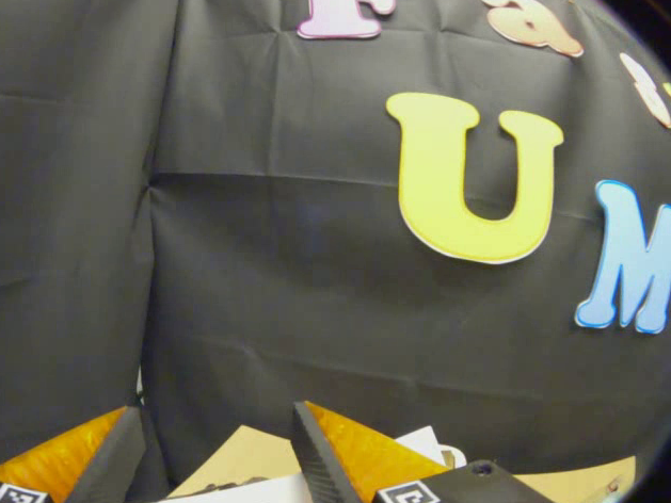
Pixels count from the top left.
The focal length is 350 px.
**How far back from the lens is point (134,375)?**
approx. 67.0 cm

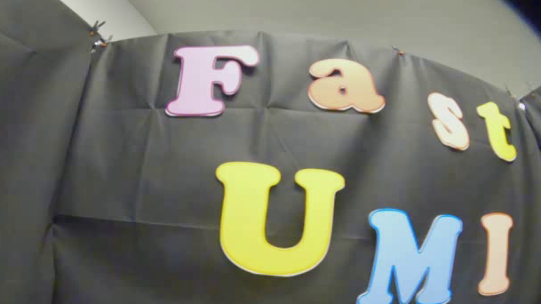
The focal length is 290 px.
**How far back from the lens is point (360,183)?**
approx. 86.0 cm

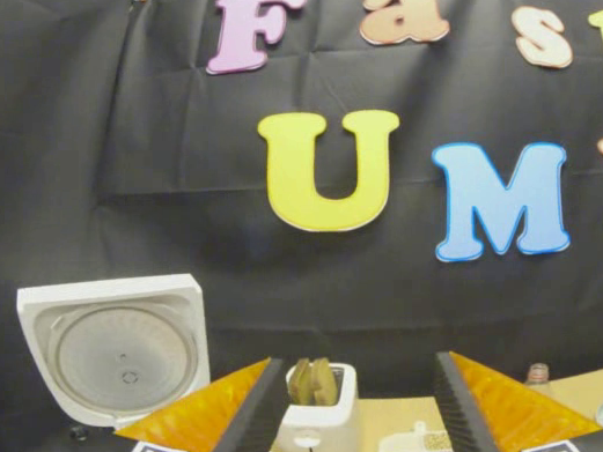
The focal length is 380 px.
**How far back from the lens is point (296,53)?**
approx. 99.0 cm

